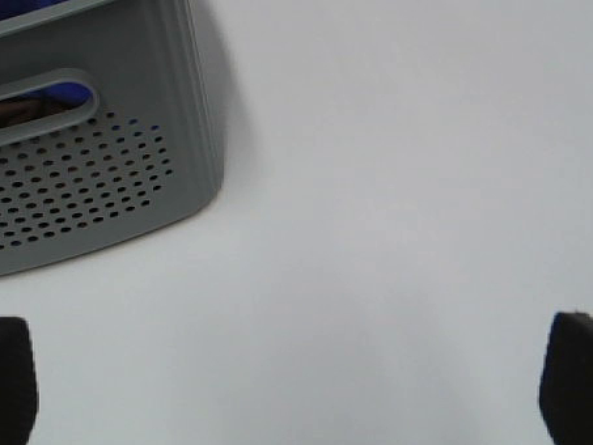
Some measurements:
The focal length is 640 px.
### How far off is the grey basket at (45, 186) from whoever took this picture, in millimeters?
374 millimeters

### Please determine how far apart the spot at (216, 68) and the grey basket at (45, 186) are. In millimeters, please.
228 millimeters

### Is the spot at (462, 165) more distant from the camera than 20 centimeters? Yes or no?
yes

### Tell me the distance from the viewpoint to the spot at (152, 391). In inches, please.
15.1 inches

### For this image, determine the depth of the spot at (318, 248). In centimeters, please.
43.7 centimeters

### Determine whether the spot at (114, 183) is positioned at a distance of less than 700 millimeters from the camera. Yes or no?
yes

